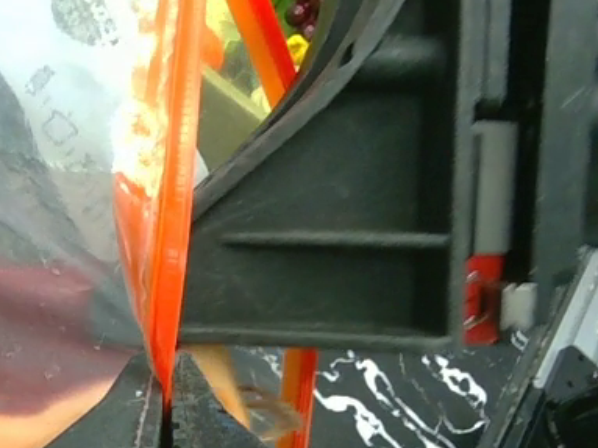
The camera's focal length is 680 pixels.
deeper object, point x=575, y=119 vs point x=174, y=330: Point x=575, y=119.
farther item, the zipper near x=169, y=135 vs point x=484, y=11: Point x=484, y=11.
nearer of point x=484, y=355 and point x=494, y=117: Point x=494, y=117.
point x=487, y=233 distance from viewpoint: 5.9 inches.
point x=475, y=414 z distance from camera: 21.9 inches.
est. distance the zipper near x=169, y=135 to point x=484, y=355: 20.9 inches.
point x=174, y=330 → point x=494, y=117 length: 3.3 inches.
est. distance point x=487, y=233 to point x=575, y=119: 1.1 inches.
